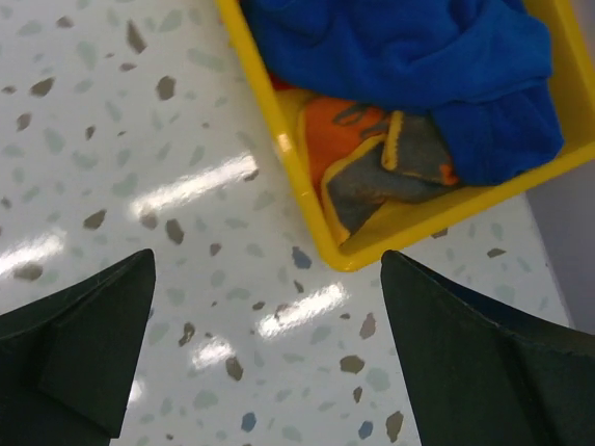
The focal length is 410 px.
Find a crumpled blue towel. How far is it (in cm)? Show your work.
Position in the image: (398, 29)
Endpoints: (272, 70), (550, 70)
Span in pixels = 550 - 272 = 278 px
Actual span ≈ 18.9 cm
Depth = focal length * actual span / span in pixels = 410 * 18.9 / 278 = 27.9 cm
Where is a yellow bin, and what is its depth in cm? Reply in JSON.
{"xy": [330, 248], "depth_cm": 27.6}
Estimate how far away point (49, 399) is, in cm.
7.9
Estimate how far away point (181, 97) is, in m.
0.321
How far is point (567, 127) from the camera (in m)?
0.323
